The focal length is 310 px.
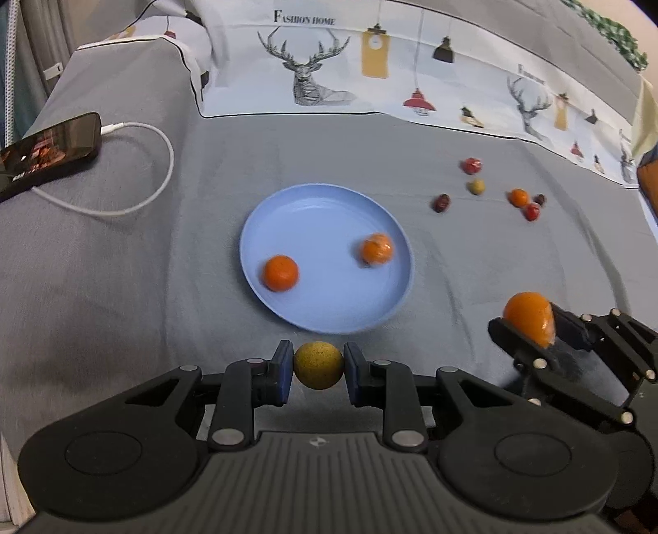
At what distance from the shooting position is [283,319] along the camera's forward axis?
0.30 m

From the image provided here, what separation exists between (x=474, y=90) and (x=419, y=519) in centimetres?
83.1

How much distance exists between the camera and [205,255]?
343 millimetres

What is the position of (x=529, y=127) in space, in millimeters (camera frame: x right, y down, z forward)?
(588, -416, 638)

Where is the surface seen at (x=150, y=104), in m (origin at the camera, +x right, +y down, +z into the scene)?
(-0.199, -0.199, 0.276)

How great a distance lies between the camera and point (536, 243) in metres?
0.44

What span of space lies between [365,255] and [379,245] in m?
0.02

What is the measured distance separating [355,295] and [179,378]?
10.70 inches

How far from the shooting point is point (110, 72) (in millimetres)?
251

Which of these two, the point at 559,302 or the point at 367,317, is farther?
the point at 559,302

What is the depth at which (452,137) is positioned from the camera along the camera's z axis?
1.797ft

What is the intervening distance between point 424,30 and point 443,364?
0.68 meters

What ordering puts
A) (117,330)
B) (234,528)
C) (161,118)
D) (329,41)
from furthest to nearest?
1. (329,41)
2. (161,118)
3. (117,330)
4. (234,528)

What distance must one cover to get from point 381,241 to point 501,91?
2.105 feet

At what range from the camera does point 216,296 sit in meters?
0.32

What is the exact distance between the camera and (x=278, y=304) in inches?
12.60

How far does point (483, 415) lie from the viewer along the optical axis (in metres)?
0.06

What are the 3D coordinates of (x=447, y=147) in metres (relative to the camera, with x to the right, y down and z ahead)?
(0.249, -0.249, 0.527)

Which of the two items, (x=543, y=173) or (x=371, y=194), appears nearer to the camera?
(x=371, y=194)

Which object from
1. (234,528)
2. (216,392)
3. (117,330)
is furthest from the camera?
(117,330)

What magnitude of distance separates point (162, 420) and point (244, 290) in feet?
0.89

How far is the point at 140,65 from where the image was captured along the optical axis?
27.4 cm

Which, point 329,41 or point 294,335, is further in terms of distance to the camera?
point 329,41
